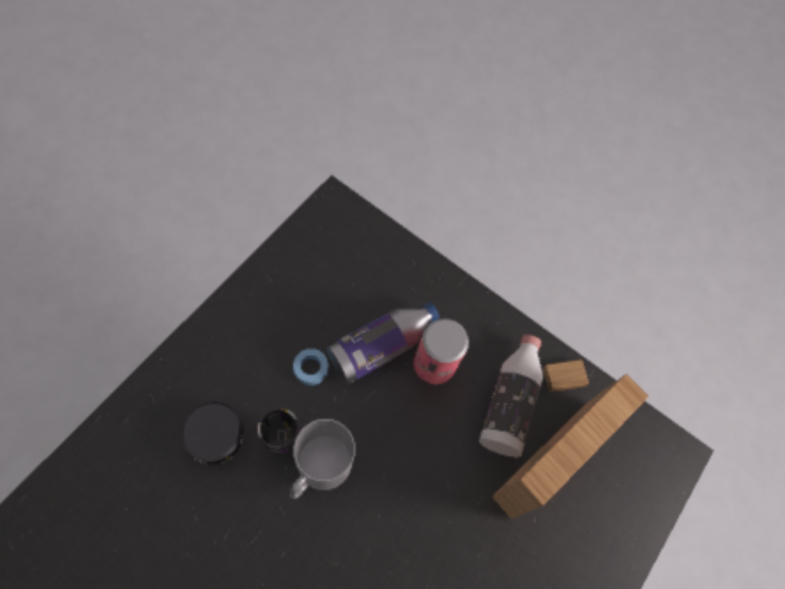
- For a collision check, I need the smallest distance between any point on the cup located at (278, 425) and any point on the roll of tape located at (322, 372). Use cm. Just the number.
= 6.4
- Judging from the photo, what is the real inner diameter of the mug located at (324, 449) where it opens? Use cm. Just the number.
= 7.9
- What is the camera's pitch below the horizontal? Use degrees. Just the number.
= 67
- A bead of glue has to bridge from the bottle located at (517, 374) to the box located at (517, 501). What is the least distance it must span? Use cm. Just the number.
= 1.4
